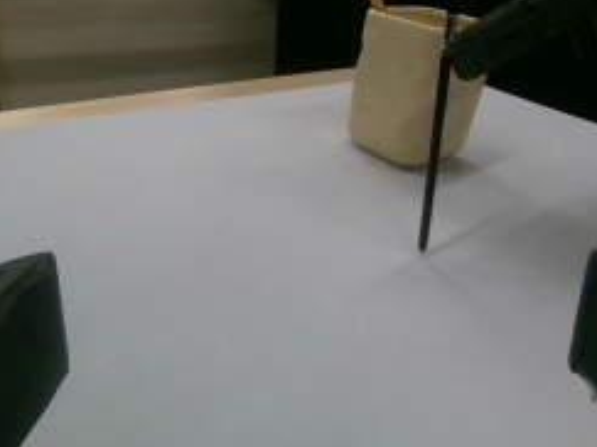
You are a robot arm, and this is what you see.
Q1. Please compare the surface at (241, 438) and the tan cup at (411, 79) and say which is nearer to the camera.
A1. surface at (241, 438)

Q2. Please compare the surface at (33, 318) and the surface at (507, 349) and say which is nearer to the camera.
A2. surface at (33, 318)

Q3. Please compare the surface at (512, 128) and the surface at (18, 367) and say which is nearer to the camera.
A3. surface at (18, 367)

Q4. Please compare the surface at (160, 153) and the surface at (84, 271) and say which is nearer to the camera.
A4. surface at (84, 271)

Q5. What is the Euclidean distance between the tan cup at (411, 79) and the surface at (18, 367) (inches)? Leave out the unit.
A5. 14.8

